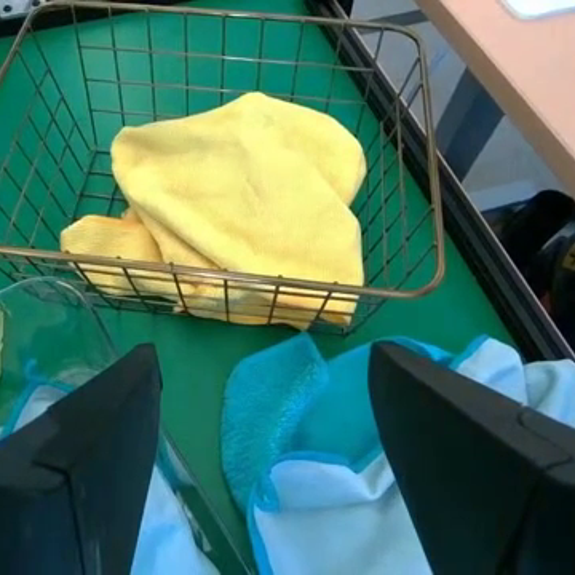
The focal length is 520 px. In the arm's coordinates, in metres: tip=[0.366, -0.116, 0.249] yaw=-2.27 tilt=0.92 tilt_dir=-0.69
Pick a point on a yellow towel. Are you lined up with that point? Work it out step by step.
Yellow towel: at (240, 174)
Going straight down, the gripper lands at: (237, 536)
Error right in the image ≈ 0.005 m
Error up in the image ≈ 0.230 m
Image right, in the arm's axes = (cos(yaw), sin(yaw)) = (cos(-2.27), sin(-2.27)) = (-0.644, -0.765)
Image up, in the arm's axes = (-sin(yaw), cos(yaw)) = (0.765, -0.644)
Move = error right * image right + error up * image up = 0.005 * (-0.644, -0.765) + 0.230 * (0.765, -0.644) = (0.173, -0.152) m
Goal = tip + move = (0.366, -0.116) + (0.173, -0.152) = (0.539, -0.268) m
Length of the move = sqrt(0.173^2 + (-0.152)^2) = 0.230 m
Lined up (within 0.02 m)? 0.230 >= 0.02, so no
